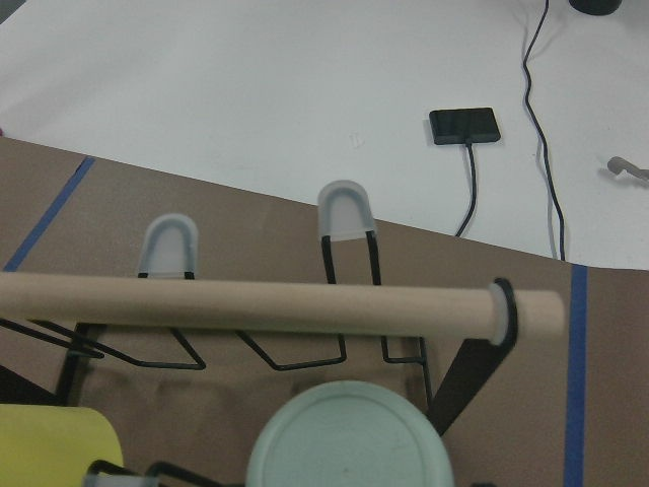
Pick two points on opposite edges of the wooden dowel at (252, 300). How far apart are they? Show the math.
Actual span ≈ 1.4 cm
Edges: (251, 330), (253, 282)
Apparent span = √((253 - 251)² + (330 - 282)²) = 48 px
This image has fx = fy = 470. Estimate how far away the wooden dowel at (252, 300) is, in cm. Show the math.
Distance from the camera = focal length × actual span / apparent span = 470 × 1.4 / 48 = 13.7 cm
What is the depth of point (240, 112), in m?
0.579
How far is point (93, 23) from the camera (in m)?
0.694
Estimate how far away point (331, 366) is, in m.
0.302
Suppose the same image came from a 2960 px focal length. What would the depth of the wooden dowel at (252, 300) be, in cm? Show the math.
Distance from the camera = focal length × actual span / apparent span = 2960 × 1.4 / 48 = 86.3 cm
